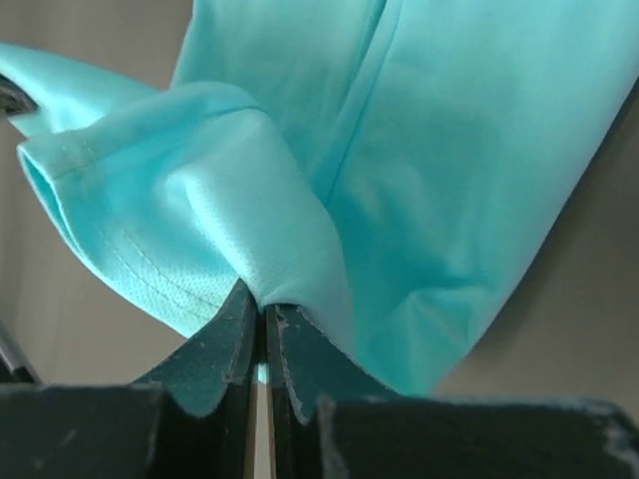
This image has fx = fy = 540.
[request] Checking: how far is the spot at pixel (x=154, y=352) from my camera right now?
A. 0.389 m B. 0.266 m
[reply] A. 0.389 m
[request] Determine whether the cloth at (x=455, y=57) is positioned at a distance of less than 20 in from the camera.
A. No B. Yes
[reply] B. Yes
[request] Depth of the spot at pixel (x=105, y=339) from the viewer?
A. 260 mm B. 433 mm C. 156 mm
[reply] B. 433 mm
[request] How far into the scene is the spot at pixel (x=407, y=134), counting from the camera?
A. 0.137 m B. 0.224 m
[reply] B. 0.224 m
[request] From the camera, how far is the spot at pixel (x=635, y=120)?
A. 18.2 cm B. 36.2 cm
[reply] A. 18.2 cm
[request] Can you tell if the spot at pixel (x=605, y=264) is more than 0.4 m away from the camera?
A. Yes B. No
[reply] B. No
